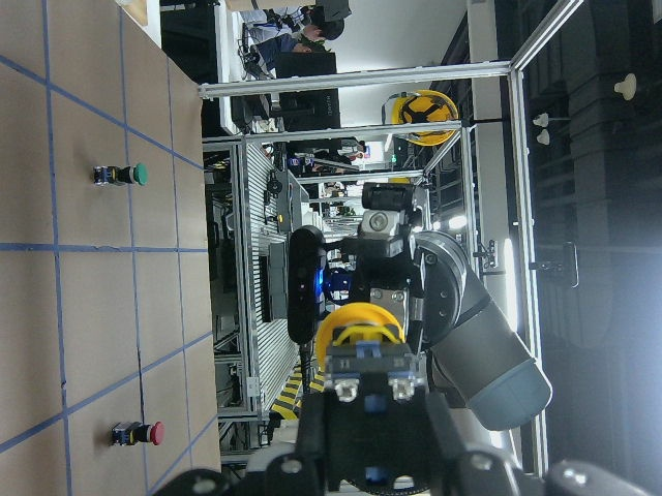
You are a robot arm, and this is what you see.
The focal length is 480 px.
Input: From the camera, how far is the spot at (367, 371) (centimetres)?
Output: 14.7 cm
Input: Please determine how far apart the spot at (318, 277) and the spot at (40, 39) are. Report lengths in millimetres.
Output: 630 mm
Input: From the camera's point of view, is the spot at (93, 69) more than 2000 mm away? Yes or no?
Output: no
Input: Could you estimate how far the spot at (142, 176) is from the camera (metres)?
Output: 0.830 m
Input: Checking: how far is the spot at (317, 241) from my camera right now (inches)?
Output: 13.8 in
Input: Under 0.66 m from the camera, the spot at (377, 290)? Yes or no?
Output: yes
